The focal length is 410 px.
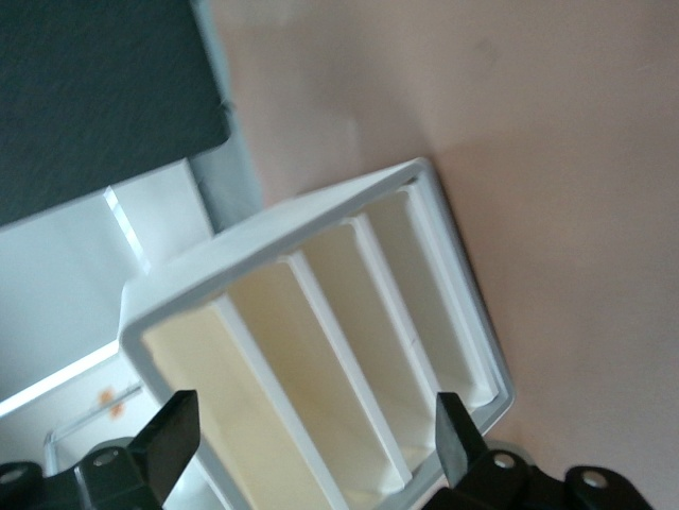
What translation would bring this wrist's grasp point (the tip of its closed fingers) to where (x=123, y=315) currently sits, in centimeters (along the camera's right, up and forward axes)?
(-15.2, 2.1, 13.9)

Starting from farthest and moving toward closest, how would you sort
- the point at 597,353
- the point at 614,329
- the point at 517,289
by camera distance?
1. the point at 517,289
2. the point at 597,353
3. the point at 614,329

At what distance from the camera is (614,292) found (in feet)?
0.97

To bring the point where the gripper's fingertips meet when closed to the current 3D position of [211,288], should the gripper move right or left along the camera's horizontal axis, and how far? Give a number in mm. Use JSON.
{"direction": "left", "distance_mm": 83}

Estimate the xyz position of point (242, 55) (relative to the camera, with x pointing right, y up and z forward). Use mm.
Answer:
(-145, 294, 591)

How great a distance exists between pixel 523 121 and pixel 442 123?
3.02 inches

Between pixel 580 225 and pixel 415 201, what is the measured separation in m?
0.14

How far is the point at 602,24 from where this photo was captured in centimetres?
22.8

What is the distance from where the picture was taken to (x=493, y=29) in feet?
0.91

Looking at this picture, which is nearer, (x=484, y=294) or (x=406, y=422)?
(x=484, y=294)

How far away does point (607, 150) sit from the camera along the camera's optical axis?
10.07 inches

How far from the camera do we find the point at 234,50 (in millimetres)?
606

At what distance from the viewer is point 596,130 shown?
256 millimetres

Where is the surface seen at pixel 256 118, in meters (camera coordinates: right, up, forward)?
(-0.138, 0.225, 0.654)

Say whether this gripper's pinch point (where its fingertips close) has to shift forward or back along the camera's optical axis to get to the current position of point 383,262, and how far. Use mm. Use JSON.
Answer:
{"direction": "forward", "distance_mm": 204}

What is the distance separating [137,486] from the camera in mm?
93

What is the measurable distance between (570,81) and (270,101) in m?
0.43

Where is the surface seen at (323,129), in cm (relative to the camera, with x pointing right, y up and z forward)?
(-2.5, 16.2, 51.2)

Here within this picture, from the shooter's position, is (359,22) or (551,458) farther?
(551,458)

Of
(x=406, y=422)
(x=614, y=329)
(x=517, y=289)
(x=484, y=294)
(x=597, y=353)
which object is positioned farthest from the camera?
(x=406, y=422)

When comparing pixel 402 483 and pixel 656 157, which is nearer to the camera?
pixel 656 157

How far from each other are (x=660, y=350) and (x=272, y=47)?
512mm

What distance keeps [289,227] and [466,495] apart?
10.55 inches

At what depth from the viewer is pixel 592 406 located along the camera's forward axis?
0.36m

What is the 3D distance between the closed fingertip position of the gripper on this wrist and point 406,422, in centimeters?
31.1

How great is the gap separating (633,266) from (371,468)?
288 millimetres

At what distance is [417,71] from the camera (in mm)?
350
